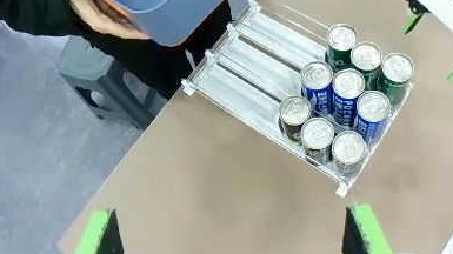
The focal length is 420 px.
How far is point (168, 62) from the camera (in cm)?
103.0
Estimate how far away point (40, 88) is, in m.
2.064
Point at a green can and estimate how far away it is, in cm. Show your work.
Pixel: (398, 68)
Edge pixels: (380, 73), (407, 84)
Apparent size = √((407 - 380)² + (84 - 73)²) = 29 px
Actual size ≈ 4.6 cm
Depth = focal length · actual size / apparent size = 420 · 4.6 / 29 = 66.6 cm
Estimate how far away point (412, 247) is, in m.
0.642
